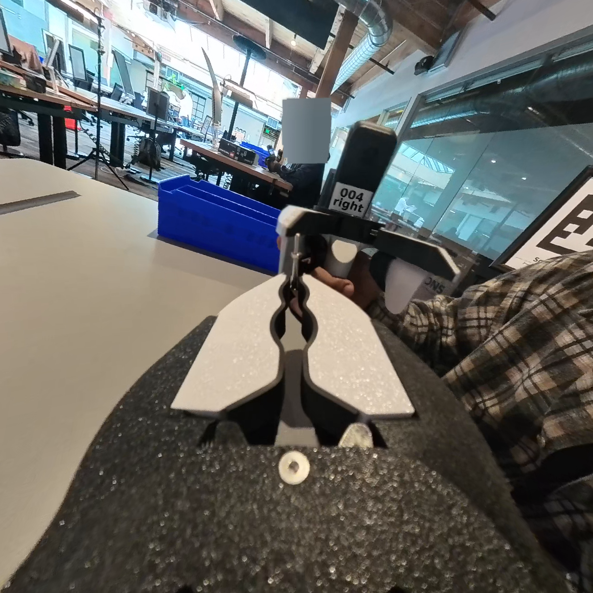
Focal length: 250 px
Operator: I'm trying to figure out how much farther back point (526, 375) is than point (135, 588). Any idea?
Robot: 257mm
